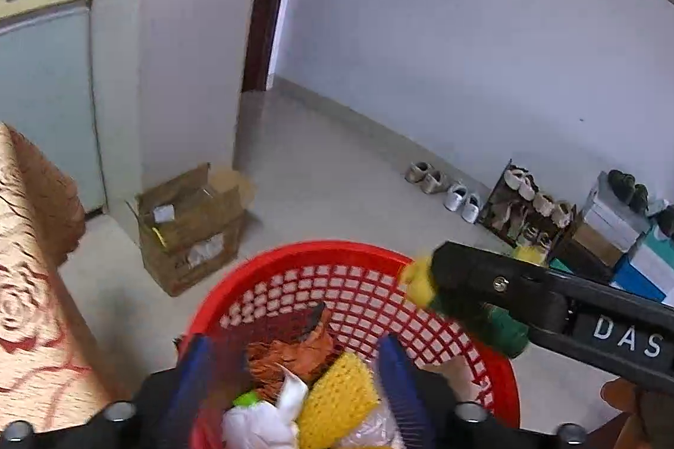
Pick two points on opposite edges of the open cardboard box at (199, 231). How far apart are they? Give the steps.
True span ≈ 29.7 cm
Endpoints: (174, 177), (217, 269)
Span in the image = √((217 − 174)² + (269 − 177)²) = 102 px
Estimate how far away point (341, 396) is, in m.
0.22
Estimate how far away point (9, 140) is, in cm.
29.2
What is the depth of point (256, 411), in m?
0.22
